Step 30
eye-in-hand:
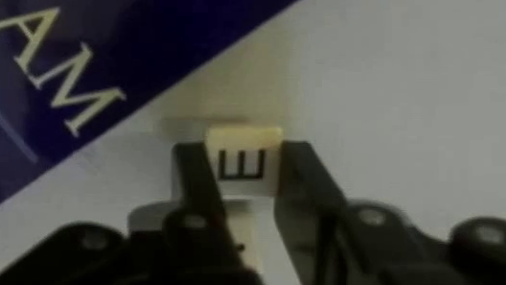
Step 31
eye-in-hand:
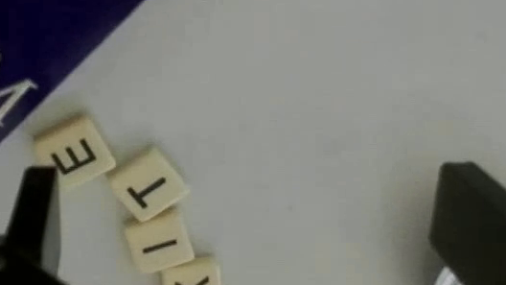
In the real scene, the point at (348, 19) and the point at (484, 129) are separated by 5.8 cm, point to point.
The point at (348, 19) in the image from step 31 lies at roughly 20.0 cm from the camera.
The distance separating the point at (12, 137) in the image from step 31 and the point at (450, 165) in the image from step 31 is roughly 11.4 cm.
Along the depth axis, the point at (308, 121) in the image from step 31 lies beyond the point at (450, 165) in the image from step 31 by 4.5 cm.
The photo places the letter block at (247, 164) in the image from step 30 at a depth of 17.2 cm.
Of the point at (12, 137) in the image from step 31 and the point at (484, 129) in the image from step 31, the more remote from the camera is the point at (484, 129) in the image from step 31.
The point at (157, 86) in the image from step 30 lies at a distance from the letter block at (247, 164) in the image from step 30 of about 3.8 cm.
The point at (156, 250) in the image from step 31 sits 21.8 cm from the camera.
